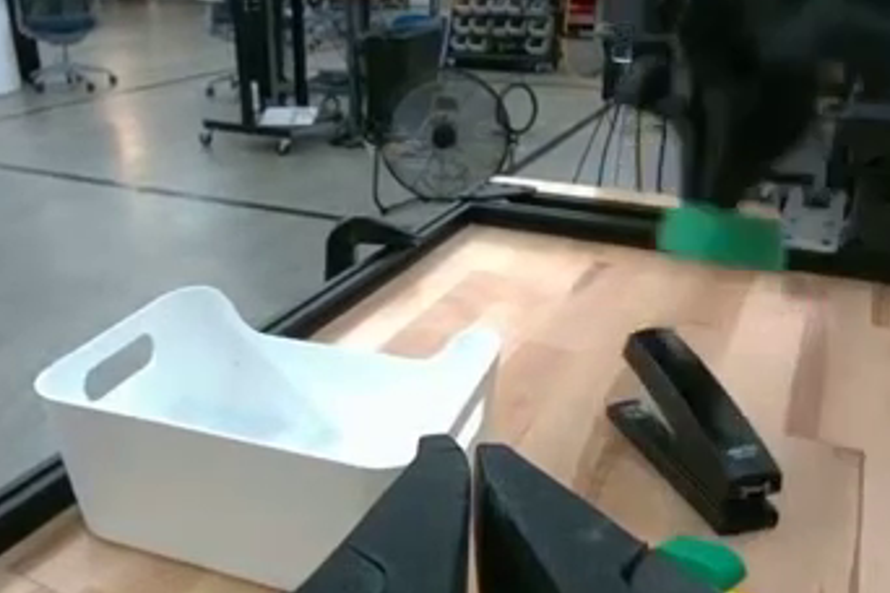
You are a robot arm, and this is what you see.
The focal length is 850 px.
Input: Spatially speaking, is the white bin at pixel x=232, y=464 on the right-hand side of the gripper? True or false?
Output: False.
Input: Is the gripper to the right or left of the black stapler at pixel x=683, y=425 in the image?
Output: Left.
